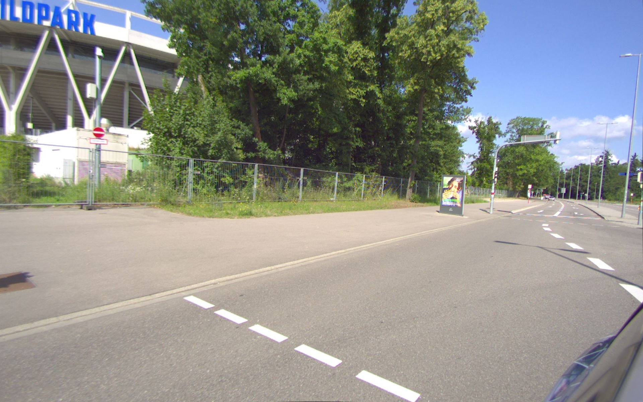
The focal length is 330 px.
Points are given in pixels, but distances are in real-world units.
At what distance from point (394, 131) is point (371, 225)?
71.7ft

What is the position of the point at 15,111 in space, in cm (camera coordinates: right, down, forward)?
(-4518, -1235, 4980)

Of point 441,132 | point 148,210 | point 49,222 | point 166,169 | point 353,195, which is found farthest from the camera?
point 441,132

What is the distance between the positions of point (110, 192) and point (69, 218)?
3.34 meters

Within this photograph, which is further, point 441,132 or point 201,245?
point 441,132

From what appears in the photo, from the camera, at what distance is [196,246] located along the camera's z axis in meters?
7.17

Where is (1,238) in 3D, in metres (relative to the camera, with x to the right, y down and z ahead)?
(-6.46, 0.81, 6.81)

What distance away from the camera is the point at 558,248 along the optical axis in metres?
9.34

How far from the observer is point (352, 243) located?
8.71 meters

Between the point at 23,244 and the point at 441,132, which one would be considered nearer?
the point at 23,244

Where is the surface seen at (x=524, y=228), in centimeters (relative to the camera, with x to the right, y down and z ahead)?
(898, 132, 1441)

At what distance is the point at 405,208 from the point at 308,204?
6988 mm

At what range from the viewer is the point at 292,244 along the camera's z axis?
8079mm

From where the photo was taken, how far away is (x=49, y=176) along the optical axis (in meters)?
18.9

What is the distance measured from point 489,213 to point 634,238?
1214 centimetres

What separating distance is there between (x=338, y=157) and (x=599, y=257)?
66.2 feet

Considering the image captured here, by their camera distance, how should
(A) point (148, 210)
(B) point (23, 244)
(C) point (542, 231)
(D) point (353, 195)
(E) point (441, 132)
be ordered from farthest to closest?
(E) point (441, 132)
(D) point (353, 195)
(C) point (542, 231)
(A) point (148, 210)
(B) point (23, 244)

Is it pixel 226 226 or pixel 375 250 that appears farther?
pixel 226 226

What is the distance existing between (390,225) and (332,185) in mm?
11273

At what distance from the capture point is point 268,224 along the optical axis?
1084 cm

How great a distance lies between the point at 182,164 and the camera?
15.5 meters

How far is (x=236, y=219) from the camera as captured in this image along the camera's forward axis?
11300 millimetres

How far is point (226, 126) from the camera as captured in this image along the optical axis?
18.7 metres
